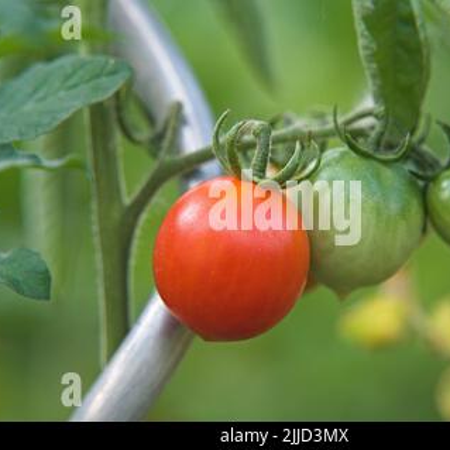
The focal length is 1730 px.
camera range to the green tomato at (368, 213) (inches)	15.4
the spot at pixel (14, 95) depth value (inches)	16.3
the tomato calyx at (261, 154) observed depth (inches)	14.9
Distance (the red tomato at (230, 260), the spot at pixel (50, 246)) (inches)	4.8
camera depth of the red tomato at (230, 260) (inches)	14.8
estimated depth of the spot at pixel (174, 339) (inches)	15.6
